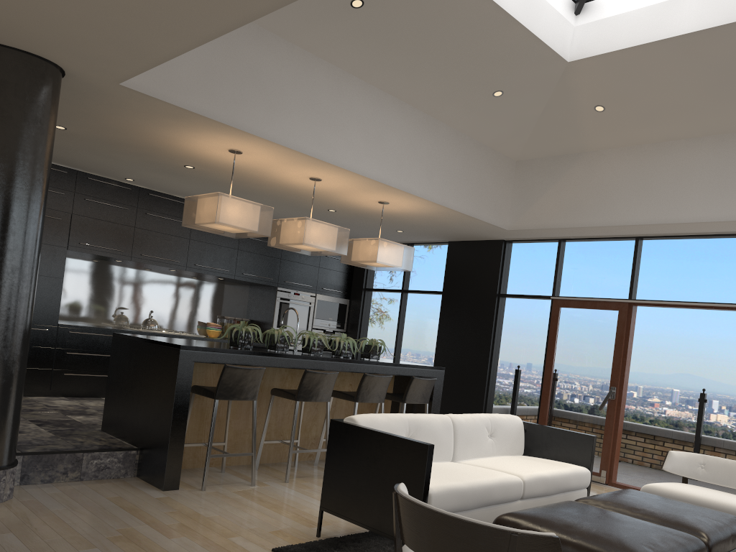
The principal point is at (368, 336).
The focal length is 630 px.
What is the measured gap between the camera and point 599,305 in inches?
280

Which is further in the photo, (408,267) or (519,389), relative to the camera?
(519,389)

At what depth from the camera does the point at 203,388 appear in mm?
4945

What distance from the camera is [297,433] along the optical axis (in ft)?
19.4

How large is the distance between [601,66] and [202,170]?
384 cm

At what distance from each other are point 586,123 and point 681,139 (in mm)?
899

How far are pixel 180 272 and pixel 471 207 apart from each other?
3920 millimetres

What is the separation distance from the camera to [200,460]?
546 cm

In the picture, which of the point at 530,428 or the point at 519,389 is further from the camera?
the point at 519,389

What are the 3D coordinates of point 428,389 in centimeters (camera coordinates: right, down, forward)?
(61, 54, 650)

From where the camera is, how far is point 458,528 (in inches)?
91.4

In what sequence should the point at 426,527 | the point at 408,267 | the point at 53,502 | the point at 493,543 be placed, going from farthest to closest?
the point at 408,267, the point at 53,502, the point at 426,527, the point at 493,543

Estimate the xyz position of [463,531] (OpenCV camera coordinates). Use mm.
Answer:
(350, 709, 2311)

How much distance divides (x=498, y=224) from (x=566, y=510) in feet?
14.7

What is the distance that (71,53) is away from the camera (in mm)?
3737

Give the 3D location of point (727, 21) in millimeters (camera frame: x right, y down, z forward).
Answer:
(2678, -2344, 4723)

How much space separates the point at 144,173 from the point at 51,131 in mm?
2837

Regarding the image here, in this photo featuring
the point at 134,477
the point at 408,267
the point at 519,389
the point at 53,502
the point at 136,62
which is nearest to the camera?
the point at 136,62

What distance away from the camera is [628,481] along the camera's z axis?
734 cm

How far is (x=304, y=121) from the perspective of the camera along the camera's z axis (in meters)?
5.23

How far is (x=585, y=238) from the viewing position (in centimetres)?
735

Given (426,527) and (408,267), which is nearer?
(426,527)

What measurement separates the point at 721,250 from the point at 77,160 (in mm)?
6613
